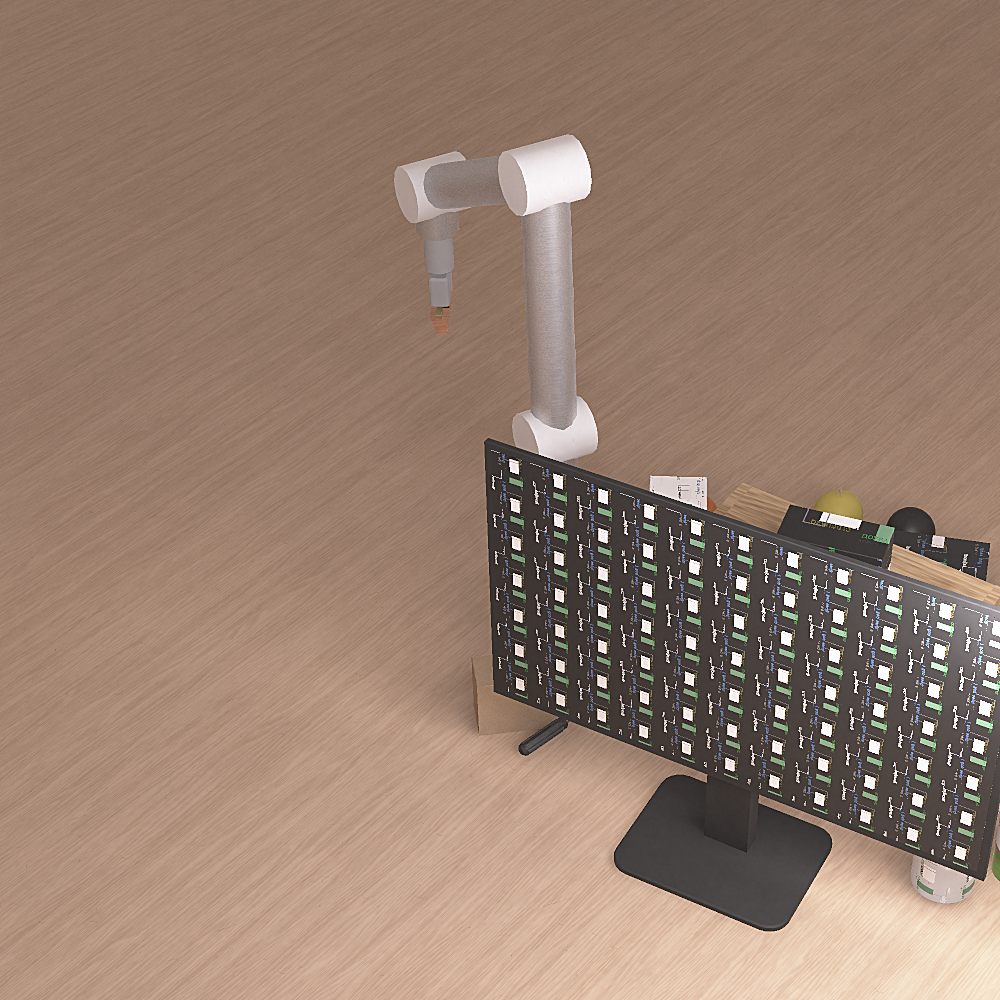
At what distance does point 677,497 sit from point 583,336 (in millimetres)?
682

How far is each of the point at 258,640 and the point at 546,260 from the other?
0.627 m

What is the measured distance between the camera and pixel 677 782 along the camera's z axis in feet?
8.243

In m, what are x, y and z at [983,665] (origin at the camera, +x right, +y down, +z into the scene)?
(0.478, 0.164, 2.058)

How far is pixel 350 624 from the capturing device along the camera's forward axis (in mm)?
2762

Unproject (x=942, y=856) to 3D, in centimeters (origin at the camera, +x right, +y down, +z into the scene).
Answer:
(47.7, 38.5, 224.4)

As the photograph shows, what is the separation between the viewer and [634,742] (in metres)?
2.399

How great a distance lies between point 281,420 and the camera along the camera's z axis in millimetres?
3118

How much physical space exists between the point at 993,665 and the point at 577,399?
0.911m

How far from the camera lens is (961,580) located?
250.4 cm

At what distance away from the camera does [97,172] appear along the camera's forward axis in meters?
3.706

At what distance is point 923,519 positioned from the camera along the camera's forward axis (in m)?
2.803

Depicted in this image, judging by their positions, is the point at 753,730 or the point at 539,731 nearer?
the point at 753,730

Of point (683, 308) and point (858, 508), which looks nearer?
point (858, 508)

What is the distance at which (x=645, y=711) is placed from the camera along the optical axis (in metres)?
2.357

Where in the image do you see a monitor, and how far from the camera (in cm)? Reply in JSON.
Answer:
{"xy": [744, 683], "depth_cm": 224.8}

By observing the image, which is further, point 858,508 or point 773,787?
point 858,508

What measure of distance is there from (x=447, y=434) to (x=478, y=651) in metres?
0.472
